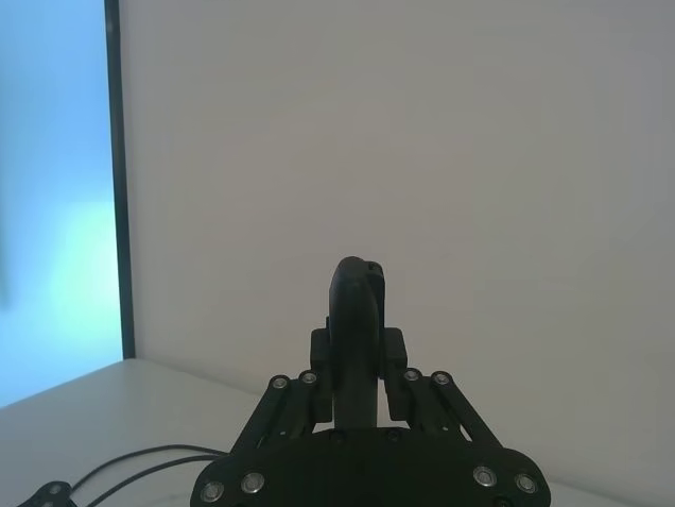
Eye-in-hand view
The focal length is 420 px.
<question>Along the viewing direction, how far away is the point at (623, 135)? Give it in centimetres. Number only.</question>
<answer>43.3</answer>
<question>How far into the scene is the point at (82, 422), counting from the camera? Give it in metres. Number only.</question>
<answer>0.564</answer>
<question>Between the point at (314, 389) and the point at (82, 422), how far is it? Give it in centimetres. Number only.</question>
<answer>56.8</answer>
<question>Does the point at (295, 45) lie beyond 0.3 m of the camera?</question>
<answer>Yes</answer>
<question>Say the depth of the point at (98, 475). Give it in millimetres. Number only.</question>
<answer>477</answer>
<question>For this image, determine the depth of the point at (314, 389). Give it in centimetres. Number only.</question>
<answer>14.7</answer>
